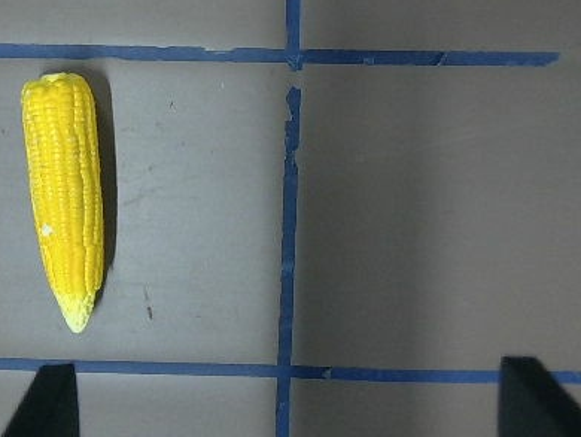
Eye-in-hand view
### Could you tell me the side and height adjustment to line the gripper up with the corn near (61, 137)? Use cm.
Left by 12.6 cm, then up by 1.8 cm.

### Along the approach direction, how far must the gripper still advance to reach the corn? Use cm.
Around 30.1 cm.

